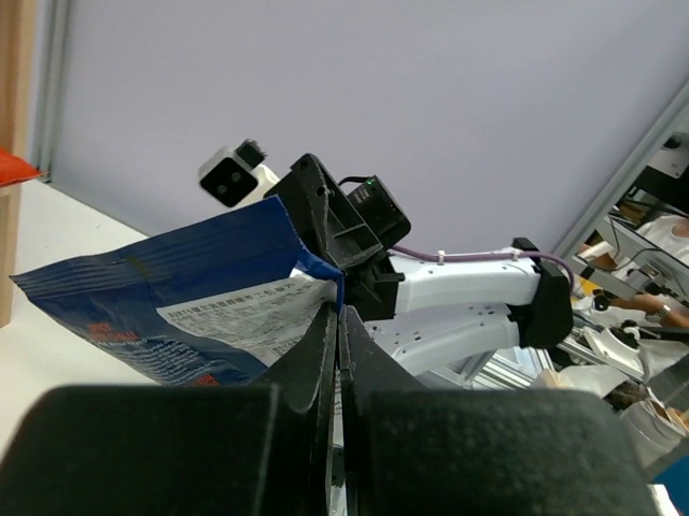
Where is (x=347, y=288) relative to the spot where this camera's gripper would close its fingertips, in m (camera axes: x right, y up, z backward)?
(0.003, -0.009, -0.299)

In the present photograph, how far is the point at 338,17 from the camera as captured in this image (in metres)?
0.694

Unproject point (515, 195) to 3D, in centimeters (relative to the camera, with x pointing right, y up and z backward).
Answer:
(30.7, 12.2, -76.0)

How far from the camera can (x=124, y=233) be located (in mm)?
816

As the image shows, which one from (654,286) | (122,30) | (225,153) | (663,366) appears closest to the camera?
(225,153)

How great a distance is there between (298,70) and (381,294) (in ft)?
1.574

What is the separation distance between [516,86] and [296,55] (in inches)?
14.82

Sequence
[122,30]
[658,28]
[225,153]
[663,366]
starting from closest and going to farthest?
[225,153]
[658,28]
[122,30]
[663,366]

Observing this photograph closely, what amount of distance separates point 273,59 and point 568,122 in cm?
51.7

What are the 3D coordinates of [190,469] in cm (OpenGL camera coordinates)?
(-1.1, -1.5, -3.0)

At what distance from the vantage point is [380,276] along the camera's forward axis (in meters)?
0.465

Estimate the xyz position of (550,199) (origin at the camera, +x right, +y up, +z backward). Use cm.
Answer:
(36.8, 11.3, -75.1)

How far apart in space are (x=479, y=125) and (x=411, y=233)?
0.231 meters

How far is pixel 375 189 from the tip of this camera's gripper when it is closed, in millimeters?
287

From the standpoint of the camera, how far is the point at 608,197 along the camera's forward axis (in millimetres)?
723

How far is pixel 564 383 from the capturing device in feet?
3.087

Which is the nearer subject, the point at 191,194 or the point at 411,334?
the point at 411,334

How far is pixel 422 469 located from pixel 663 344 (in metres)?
1.760

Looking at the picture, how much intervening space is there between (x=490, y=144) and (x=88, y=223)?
75.9 centimetres

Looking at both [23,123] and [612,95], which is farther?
[612,95]

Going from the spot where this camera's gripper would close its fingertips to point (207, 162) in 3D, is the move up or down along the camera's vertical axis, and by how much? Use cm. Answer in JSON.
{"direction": "up", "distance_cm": 11.0}

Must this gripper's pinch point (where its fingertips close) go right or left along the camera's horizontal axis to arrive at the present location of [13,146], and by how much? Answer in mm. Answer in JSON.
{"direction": "left", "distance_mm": 342}

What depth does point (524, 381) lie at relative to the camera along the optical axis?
998mm

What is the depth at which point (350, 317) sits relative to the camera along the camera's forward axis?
12.7 centimetres

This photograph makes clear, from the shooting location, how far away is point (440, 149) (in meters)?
0.750

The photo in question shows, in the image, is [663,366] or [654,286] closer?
[654,286]

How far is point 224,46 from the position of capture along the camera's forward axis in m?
0.743
